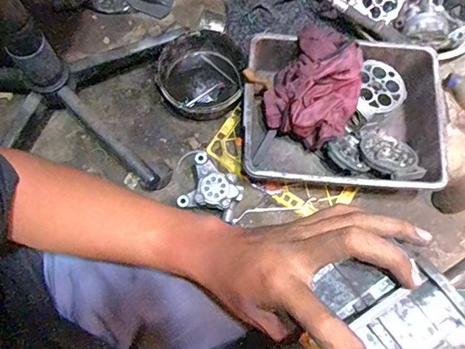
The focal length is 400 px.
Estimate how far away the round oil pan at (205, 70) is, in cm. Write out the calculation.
Edges: (202, 30), (202, 120)
Actual size ≈ 20.5 cm
Apparent size = 120 - 30 = 90 px
Depth = focal length · actual size / apparent size = 400 · 20.5 / 90 = 91.1 cm
